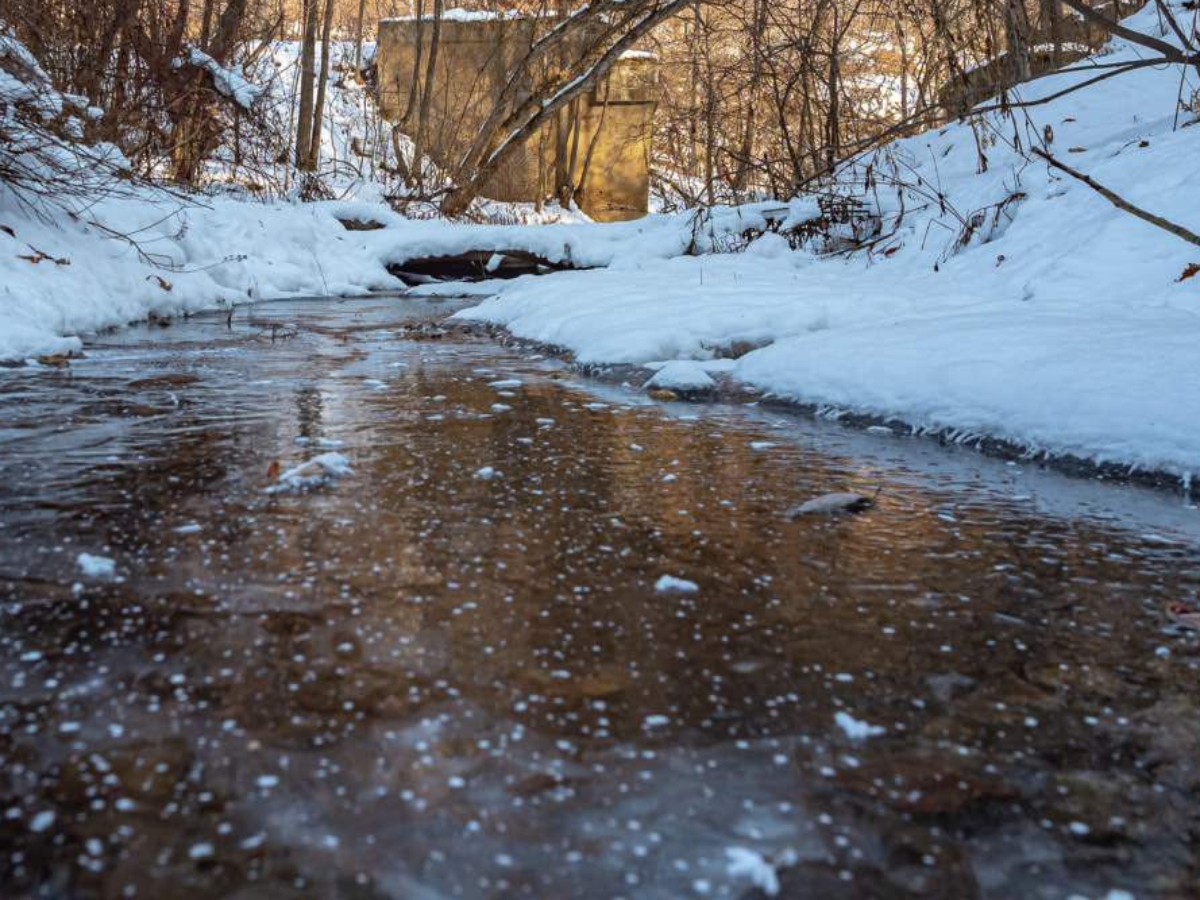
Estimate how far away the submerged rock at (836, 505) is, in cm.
247.7
